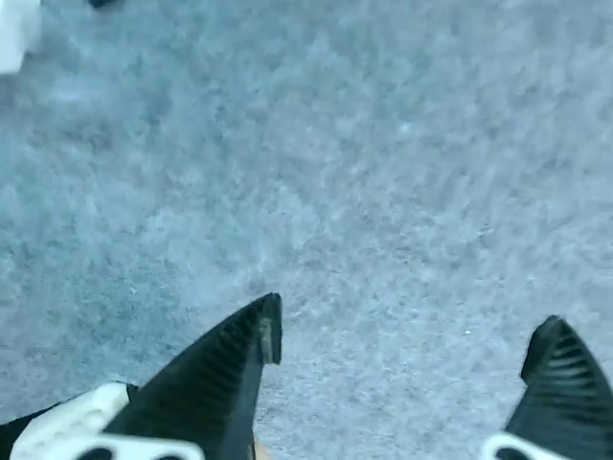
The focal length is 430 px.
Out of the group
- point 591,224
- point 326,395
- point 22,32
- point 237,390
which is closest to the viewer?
point 237,390

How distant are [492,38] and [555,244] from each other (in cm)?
8.4

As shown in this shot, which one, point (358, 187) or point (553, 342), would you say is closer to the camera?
point (553, 342)

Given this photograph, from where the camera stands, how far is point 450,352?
0.628ft

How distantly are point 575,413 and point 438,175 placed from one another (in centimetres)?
9.8

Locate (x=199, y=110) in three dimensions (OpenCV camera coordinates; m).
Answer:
(-0.041, -0.042, 0.151)

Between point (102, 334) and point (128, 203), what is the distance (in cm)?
6.0

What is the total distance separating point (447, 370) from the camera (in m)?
0.195

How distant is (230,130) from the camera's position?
154mm

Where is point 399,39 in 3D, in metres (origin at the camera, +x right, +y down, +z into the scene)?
(0.028, -0.064, 0.145)

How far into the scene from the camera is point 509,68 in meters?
0.150

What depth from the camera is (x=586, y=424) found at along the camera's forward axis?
3.10 inches

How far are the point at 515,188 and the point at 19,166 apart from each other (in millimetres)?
183

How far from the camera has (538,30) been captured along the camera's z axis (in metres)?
0.146

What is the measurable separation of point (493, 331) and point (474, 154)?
7.9 centimetres

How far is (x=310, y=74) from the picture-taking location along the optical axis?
148mm

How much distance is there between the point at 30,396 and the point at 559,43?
0.836 ft

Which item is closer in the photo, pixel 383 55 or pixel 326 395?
pixel 383 55

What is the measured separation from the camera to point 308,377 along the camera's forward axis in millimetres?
194

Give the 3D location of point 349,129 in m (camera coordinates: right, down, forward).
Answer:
(0.011, -0.036, 0.155)

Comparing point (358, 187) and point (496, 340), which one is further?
point (496, 340)

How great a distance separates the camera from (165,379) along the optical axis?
0.090 meters

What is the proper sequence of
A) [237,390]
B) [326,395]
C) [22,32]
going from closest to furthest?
[237,390]
[22,32]
[326,395]
